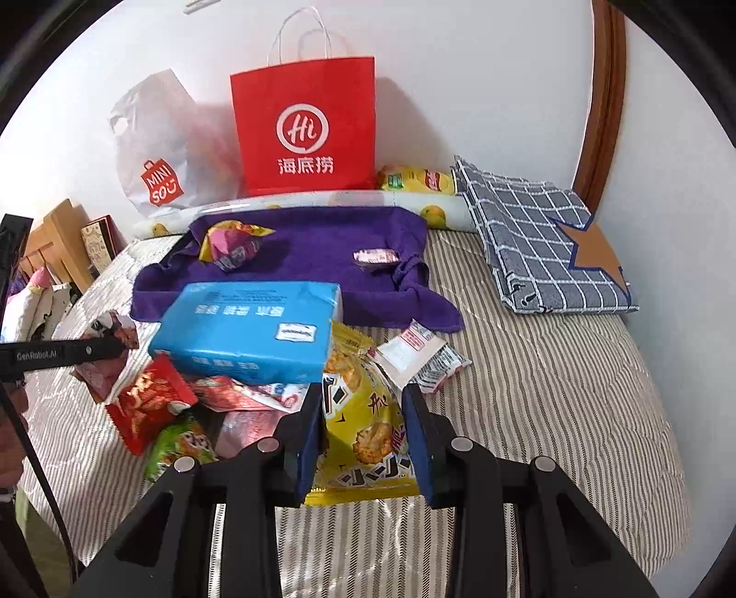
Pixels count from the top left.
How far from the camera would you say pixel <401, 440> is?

Approx. 0.106 metres

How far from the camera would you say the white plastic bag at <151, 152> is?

Approx. 0.324 metres

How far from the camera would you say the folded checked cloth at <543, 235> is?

Approx. 0.352 metres

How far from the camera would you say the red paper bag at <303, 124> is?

Approx. 0.352 metres

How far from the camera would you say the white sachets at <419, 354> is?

Approx. 0.226 metres

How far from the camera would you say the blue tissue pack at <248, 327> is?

Approx. 0.193 metres

